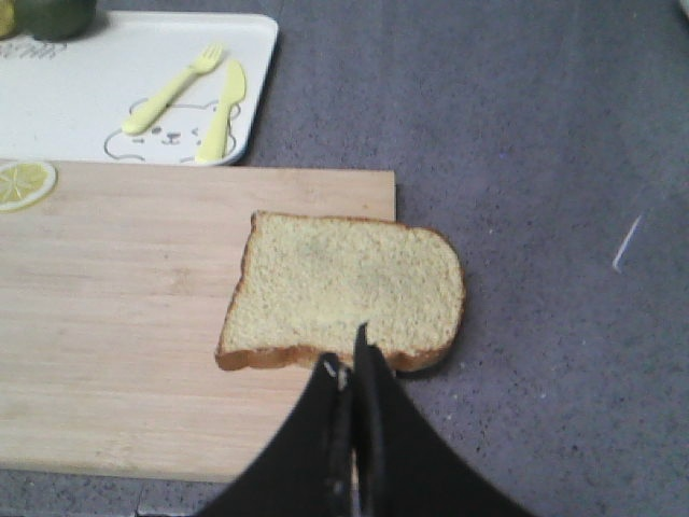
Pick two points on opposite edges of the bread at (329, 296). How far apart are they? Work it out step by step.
Real span ≈ 13.9 cm
Endpoints: (235, 289), (462, 306)
Apparent span = √((462 − 235)² + (306 − 289)²) = 228 px
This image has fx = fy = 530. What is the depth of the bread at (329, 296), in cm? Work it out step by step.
Depth = focal length × real span ÷ apparent span = 530 × 13.9 ÷ 228 = 32.3 cm
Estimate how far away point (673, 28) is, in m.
0.596
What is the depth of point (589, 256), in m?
0.380
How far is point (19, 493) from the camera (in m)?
0.283
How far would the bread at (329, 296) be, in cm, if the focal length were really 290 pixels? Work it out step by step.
Depth = focal length × real span ÷ apparent span = 290 × 13.9 ÷ 228 = 17.7 cm
